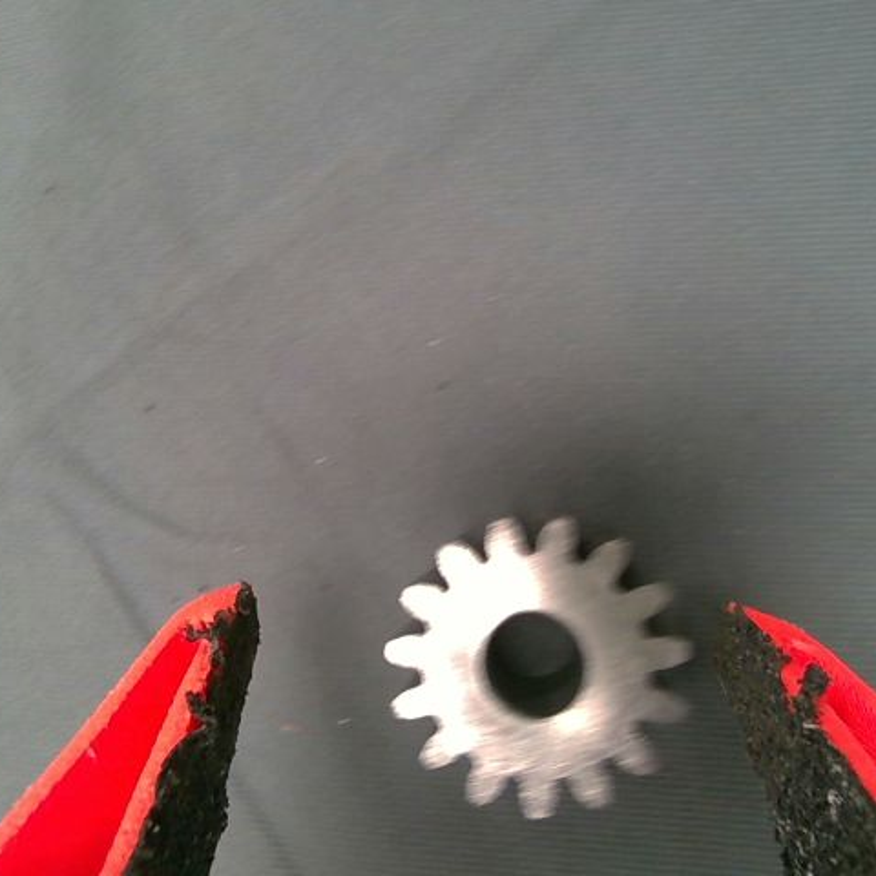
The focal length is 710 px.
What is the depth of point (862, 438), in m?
0.12
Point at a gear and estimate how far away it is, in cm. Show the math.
Location: (522, 743)
Endpoints: (486, 556), (604, 803)
Size in the image = sqrt((604 - 486)**2 + (803 - 556)**2) = 274 px
Real size ~ 3.6 cm
Depth = focal length * real size / size in the image = 710 * 3.6 / 274 = 9.3 cm
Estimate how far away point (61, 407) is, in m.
0.14
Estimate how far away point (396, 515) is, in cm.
12.7
